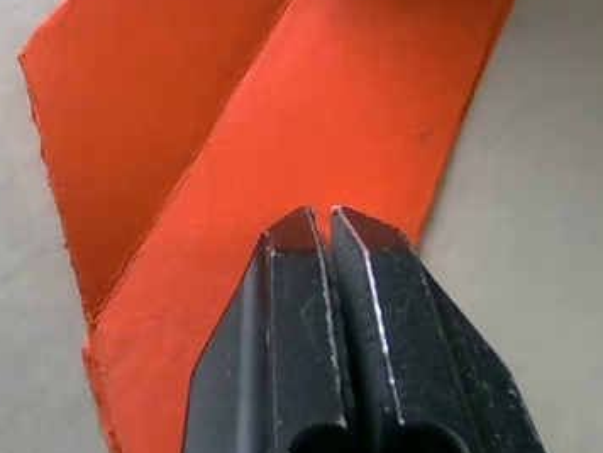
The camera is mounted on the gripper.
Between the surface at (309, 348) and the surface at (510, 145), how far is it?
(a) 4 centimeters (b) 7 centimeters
b
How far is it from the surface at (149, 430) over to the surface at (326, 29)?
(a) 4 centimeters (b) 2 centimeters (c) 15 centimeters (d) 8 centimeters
d
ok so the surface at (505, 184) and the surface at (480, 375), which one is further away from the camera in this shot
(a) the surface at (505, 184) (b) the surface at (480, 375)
a
